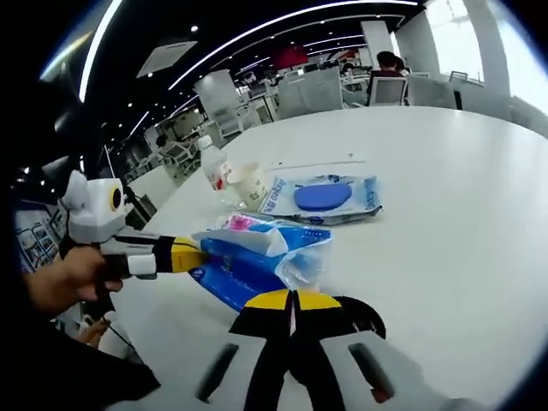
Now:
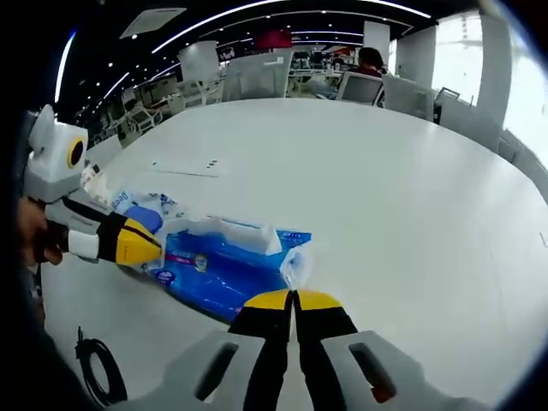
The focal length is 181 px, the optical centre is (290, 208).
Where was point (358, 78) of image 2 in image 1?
[386, 81]
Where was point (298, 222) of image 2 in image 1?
[429, 176]
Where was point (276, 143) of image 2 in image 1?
[381, 141]
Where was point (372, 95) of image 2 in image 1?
[398, 94]
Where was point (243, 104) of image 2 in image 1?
[314, 118]
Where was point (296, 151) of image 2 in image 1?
[397, 144]
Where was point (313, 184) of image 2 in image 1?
[422, 159]
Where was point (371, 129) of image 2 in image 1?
[426, 125]
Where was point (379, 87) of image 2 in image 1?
[403, 86]
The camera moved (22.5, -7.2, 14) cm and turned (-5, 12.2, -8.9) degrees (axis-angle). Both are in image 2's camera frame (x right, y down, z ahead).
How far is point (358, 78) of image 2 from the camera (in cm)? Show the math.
Same point in image 1: (386, 81)
Lens distortion: too large to triangulate
Depth by eye ≈ 120.2 cm
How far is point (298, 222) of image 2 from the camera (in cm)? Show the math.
Same point in image 1: (429, 176)
Lens distortion: too large to triangulate
Depth by eye ≈ 20.9 cm
